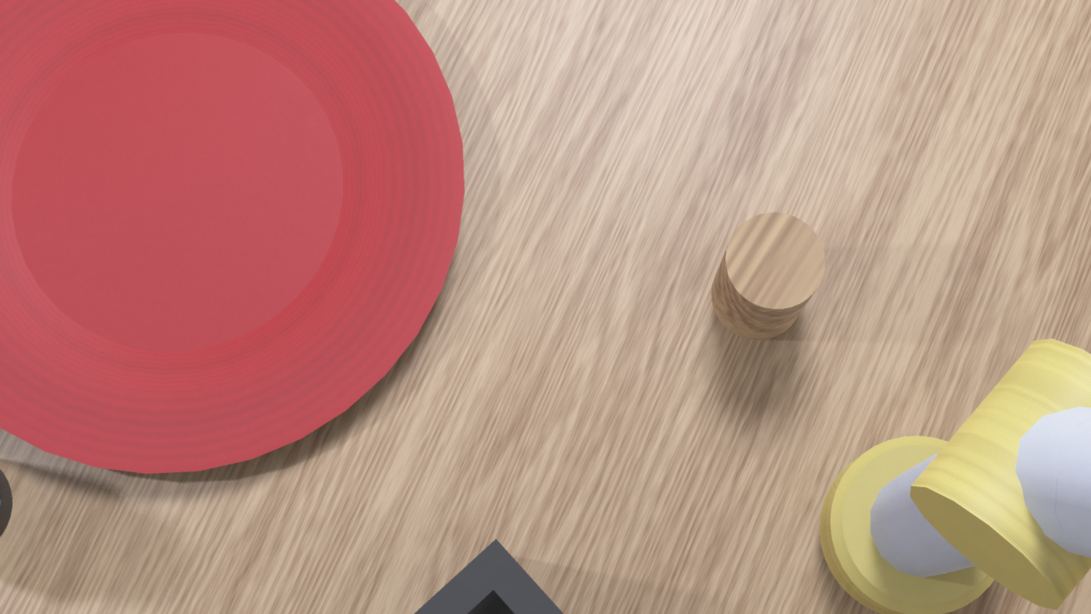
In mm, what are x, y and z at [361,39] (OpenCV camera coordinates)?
(-77, -112, 710)

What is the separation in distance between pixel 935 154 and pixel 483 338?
0.670 feet

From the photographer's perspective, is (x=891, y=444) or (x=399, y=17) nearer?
(x=891, y=444)

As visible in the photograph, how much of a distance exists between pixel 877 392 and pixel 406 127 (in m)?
0.221

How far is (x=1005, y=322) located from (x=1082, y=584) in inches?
4.29

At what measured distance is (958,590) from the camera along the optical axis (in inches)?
25.11

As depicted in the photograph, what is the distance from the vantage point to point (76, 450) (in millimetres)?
671

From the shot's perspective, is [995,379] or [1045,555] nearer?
[1045,555]

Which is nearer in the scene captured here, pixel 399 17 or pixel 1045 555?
pixel 1045 555

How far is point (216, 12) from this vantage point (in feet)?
2.355

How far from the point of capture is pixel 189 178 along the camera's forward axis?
2.314 feet

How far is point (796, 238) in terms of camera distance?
64.2cm

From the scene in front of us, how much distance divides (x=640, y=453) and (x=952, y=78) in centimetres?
20.8

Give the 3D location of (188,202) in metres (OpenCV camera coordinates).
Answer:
(-0.148, -0.043, 0.703)

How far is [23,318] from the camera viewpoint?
0.689m

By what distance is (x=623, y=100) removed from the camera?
71.6 centimetres

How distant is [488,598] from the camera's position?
61.4 cm
